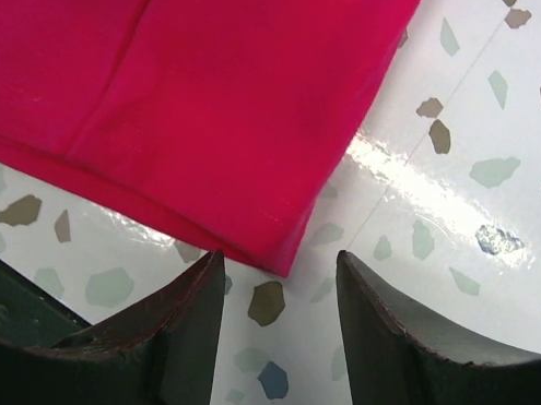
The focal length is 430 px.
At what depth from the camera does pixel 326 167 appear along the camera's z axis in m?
0.17

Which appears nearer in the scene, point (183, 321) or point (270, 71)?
point (183, 321)

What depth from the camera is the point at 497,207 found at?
6.70 inches

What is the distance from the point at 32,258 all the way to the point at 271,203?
10.5 centimetres

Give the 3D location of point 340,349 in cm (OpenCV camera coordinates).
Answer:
(2.9, 6.0, 17.3)

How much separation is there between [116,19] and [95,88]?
0.03 m

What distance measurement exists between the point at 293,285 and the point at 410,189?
0.06m

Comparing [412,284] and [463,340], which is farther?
[412,284]

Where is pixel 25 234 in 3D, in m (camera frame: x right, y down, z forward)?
(-0.103, 0.013, 0.183)

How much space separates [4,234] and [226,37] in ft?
0.41

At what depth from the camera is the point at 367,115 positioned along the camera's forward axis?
0.17 metres

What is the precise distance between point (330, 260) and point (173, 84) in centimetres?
9.5

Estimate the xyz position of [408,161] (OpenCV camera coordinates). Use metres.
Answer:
(0.056, -0.017, 0.173)

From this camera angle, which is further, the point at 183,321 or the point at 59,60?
the point at 59,60

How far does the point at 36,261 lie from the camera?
0.18 meters

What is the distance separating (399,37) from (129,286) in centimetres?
14.7

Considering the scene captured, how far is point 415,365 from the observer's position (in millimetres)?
63

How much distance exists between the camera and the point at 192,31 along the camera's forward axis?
0.573 feet

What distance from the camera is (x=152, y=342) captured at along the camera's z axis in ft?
0.24

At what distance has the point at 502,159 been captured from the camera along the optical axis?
6.72 inches

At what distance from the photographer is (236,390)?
175 millimetres
